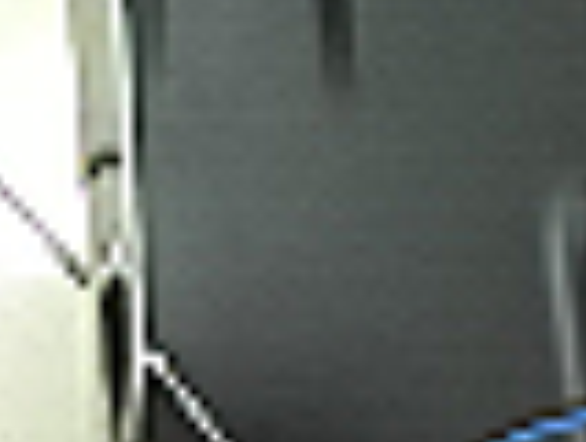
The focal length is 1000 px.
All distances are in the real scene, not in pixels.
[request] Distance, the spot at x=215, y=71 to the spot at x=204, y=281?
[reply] Roughly 0.093 m.
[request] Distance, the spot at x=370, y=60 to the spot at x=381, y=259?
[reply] Roughly 0.092 m.
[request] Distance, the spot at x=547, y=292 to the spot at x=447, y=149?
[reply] Roughly 0.080 m.
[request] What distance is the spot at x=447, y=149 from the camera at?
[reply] Roughly 0.455 m.
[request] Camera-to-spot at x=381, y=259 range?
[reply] Roughly 0.446 m.
